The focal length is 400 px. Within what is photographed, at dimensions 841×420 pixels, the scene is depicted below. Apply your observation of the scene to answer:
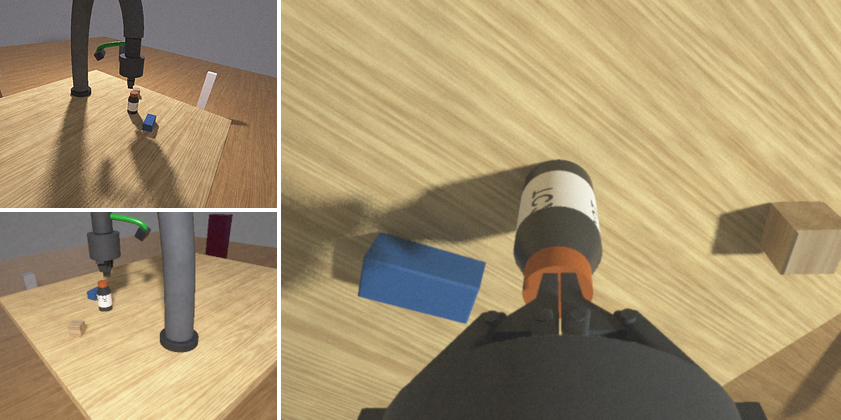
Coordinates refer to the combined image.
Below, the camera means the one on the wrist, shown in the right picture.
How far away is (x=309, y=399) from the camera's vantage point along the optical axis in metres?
0.352

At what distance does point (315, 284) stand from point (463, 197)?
13.4 cm

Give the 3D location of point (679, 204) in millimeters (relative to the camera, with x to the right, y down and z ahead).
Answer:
(74, -4, 246)

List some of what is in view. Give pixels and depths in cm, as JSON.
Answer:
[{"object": "bottle", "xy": [558, 227], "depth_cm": 17.5}, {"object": "block", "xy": [420, 278], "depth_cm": 24.1}, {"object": "cube", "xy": [803, 238], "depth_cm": 22.1}]

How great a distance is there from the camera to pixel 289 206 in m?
0.246

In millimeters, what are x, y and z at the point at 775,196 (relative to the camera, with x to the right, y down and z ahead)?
(132, -8, 244)

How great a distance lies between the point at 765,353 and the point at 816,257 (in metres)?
0.130

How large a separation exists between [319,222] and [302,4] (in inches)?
5.02

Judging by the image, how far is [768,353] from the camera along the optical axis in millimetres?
321

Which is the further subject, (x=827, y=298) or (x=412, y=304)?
(x=827, y=298)

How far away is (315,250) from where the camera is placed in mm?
265

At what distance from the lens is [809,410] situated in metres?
1.662

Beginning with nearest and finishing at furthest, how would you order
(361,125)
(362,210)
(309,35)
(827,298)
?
(309,35), (361,125), (362,210), (827,298)

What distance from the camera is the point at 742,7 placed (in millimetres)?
189

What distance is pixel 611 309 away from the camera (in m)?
0.294

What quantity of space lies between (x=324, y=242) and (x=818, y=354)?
1724 millimetres

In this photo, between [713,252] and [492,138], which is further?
[713,252]

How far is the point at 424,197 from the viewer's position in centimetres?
24.3
